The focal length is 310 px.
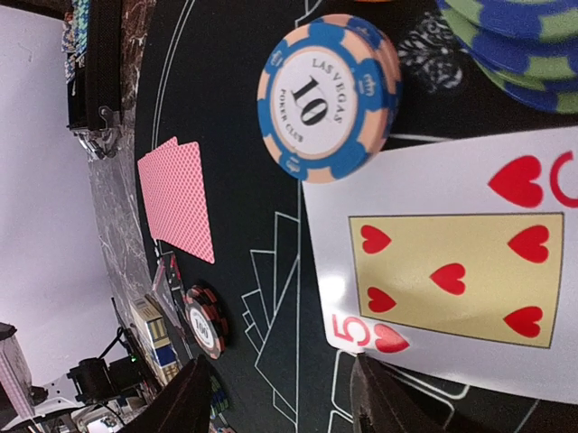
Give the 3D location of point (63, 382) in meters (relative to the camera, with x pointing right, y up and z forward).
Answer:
(-0.399, -0.305, 0.415)

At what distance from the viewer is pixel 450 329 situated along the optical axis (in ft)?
0.221

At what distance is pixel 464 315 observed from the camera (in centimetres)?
6.4

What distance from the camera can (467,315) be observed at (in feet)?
0.207

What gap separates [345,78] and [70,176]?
2.178ft

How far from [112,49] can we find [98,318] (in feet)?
2.219

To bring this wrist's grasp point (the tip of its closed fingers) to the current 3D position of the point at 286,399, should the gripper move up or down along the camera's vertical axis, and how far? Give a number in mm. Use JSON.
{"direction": "down", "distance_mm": 38}

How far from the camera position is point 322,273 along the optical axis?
9.9 centimetres

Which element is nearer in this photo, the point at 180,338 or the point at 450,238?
the point at 450,238

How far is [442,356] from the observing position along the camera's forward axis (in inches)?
2.74

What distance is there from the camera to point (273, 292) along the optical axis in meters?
0.122

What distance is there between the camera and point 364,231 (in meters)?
0.083

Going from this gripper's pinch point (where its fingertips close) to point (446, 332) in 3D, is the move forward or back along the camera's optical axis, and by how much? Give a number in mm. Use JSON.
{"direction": "back", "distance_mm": 25}

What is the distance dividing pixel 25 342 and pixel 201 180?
0.784m

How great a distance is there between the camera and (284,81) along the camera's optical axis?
75 mm

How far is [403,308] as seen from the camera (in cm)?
7.8

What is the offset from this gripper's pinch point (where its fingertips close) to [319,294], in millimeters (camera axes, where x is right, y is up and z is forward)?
(13, 26, 8)

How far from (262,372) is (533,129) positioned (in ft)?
0.504

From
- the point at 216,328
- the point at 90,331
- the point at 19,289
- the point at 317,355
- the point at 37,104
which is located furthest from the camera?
the point at 90,331

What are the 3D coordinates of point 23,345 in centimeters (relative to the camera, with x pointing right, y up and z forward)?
(-63.7, -31.8, 53.8)

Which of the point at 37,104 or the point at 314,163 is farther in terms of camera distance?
the point at 37,104

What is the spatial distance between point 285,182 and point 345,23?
0.182 feet

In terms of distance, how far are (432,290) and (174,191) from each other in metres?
0.151

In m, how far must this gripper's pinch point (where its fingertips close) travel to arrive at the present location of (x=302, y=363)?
0.027

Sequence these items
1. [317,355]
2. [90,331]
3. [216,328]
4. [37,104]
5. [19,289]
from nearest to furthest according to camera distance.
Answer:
[317,355]
[216,328]
[37,104]
[19,289]
[90,331]

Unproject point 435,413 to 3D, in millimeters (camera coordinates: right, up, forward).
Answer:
(47, -60, 73)
